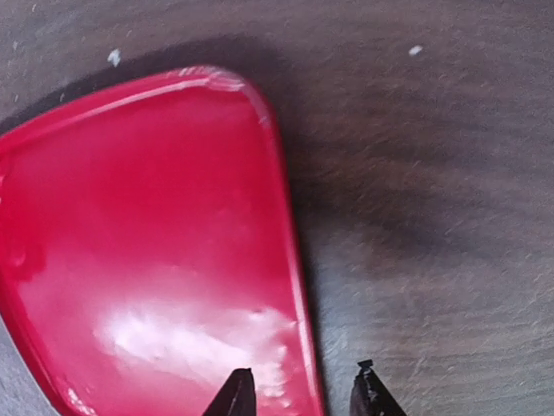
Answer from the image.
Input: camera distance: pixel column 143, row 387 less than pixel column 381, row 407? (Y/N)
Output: N
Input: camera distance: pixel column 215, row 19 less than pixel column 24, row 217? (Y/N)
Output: Y
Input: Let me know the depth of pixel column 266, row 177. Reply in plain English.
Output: 10.9 cm, roughly.
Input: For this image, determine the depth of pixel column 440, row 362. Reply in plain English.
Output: The camera is 11.6 cm from pixel column 440, row 362.
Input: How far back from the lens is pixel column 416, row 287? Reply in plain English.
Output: It's 11.0 cm away.
